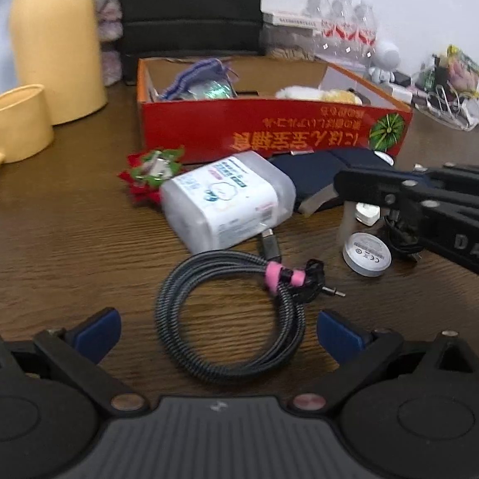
[request] How far off is the dark blue case located at (319, 175) from the white round disc located at (367, 256)? Answer in a sentence.
[reply] It comes to 3.4 in.
[request] depth of the white wipes pack located at (228, 200)
Answer in a sentence.
[reply] The depth is 8.1 in.
[request] When you look at this photo, can you tell me which of the two, the red cardboard box located at (273, 133) or the dark blue case located at (319, 175), is positioned farther away from the camera that took it? Answer in a sentence.
[reply] It's the red cardboard box.
[request] Can you tell me whether the yellow mug located at (11, 129) or the red-green ornament located at (153, 170) is closer to the camera? Answer in a sentence.
[reply] The red-green ornament is the nearer one.
[request] From where this photo was taken, how far away is the wooden table located at (32, 254)? Tell me briefly.
[reply] Maybe 8.8 in.
